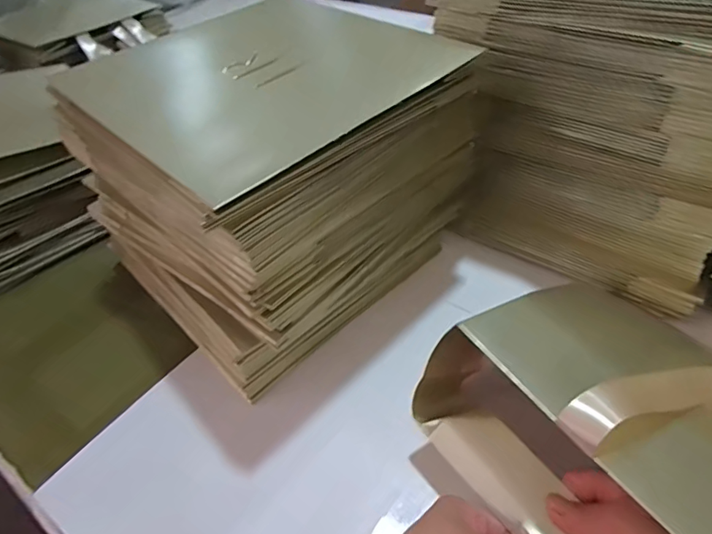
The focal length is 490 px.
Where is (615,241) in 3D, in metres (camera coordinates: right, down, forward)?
(0.280, -0.029, 0.514)

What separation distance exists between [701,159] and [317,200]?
35.2 centimetres

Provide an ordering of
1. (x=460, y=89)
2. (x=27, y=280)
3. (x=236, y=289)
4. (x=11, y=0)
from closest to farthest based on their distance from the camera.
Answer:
(x=236, y=289), (x=460, y=89), (x=27, y=280), (x=11, y=0)

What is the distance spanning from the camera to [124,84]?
1.747 ft

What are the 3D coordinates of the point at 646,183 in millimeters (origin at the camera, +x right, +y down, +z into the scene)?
(290, -84, 471)

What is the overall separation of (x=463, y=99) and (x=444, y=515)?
35.6 centimetres

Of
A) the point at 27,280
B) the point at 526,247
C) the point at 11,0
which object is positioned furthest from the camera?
the point at 11,0

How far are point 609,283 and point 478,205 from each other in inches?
6.51

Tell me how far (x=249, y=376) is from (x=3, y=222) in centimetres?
41.5

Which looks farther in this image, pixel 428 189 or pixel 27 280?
pixel 27 280

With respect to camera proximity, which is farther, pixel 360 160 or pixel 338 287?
pixel 338 287

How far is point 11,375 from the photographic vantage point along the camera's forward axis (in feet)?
1.823

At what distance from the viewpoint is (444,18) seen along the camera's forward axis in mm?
478

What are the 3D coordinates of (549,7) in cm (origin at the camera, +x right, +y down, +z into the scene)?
(17.2, -23.1, 41.0)

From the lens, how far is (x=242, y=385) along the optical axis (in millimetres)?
459

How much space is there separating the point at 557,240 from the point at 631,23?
0.237 meters

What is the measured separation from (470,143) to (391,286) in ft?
0.594

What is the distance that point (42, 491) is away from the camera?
44.0 cm

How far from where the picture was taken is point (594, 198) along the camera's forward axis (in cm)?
51.0

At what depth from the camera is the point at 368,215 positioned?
434 mm

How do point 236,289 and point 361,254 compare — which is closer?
point 236,289

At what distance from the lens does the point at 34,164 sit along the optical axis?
0.633 metres

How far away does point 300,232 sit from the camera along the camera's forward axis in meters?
0.376
